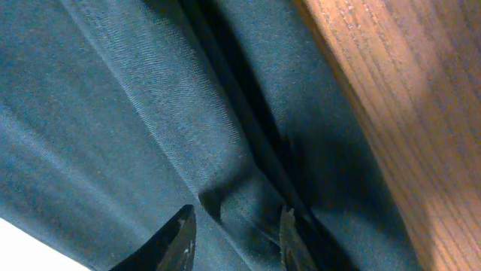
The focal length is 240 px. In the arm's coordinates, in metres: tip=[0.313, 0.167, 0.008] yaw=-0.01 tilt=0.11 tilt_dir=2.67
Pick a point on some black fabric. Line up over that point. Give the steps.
Black fabric: at (158, 121)
Where the gripper would land: (239, 212)
Offset right in the image ≈ -0.032 m
Offset up in the image ≈ 0.038 m
Image right, in the arm's axes = (cos(yaw), sin(yaw)) = (cos(-0.01), sin(-0.01)) = (1.000, -0.010)
Image up, in the arm's axes = (-sin(yaw), cos(yaw)) = (0.010, 1.000)
Move = offset right · image right + offset up · image up = -0.032 · (1.000, -0.010) + 0.038 · (0.010, 1.000) = (-0.032, 0.038) m
Goal = tip + move = (0.313, 0.167) + (-0.032, 0.038) = (0.281, 0.205) m
Distance to move = √((-0.032)² + 0.038²) = 0.050 m
Lined up to begin with (within 0.02 m)? 0.050 ≥ 0.02, so no
